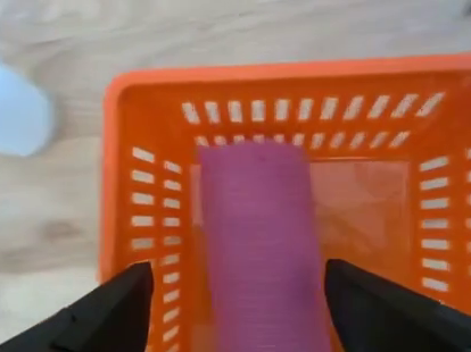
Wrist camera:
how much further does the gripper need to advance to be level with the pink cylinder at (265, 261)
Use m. 0.020 metres
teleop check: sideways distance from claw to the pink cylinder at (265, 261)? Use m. 0.011 metres to the right
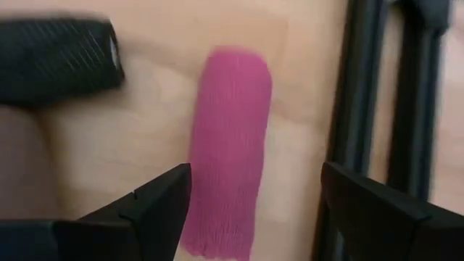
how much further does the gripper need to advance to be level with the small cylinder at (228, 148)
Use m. 0.017 metres
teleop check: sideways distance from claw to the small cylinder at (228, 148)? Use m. 0.013 metres to the left
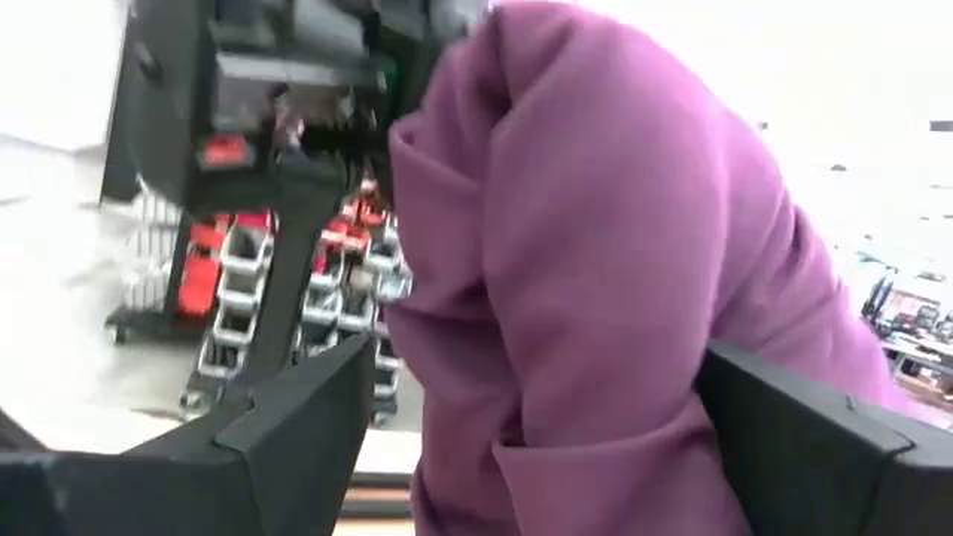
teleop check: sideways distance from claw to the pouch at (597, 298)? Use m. 0.009 metres to the right
